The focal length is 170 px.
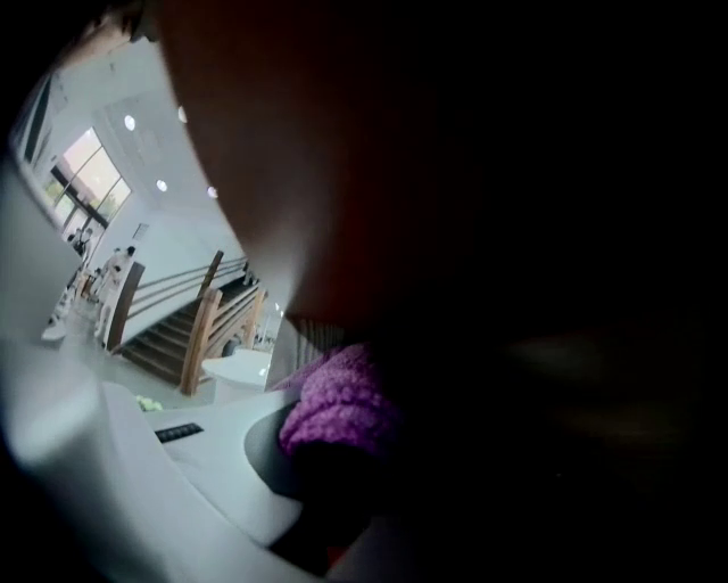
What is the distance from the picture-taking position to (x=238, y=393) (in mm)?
540

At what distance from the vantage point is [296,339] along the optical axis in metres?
0.101
